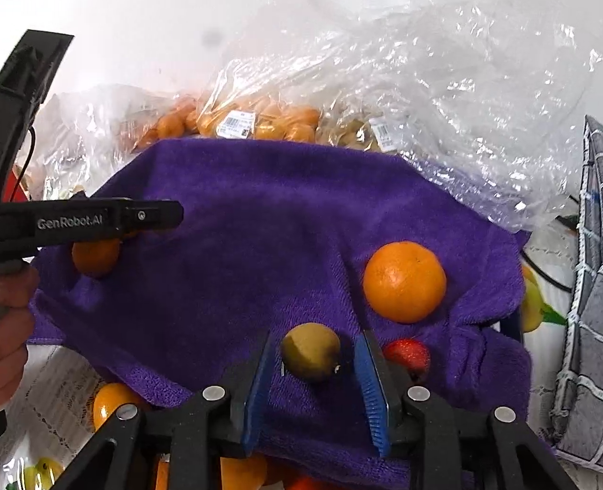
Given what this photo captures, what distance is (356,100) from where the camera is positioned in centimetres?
27.0

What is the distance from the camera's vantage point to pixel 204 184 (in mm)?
262

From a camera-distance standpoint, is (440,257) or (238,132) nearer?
(440,257)

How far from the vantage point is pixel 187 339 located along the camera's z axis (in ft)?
0.499

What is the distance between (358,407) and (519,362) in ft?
0.252

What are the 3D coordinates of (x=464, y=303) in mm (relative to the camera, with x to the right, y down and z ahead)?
(89, 31, 139)

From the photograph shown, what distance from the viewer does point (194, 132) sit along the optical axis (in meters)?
0.378

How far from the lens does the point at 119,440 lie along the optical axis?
0.051m

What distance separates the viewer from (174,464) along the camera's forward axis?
0.047 meters

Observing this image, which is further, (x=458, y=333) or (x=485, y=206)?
(x=485, y=206)

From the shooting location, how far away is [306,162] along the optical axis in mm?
239

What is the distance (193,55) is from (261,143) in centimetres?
29.6

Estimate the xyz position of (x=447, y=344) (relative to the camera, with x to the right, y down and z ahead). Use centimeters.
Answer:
(7.6, 5.1, 13.3)

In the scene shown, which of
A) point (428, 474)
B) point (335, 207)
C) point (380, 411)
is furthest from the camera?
point (335, 207)

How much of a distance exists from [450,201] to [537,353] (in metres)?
0.119

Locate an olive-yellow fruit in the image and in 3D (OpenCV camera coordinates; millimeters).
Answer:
[310,351], at (4, 46, 121)

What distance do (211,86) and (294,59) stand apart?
123mm

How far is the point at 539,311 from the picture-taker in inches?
5.76
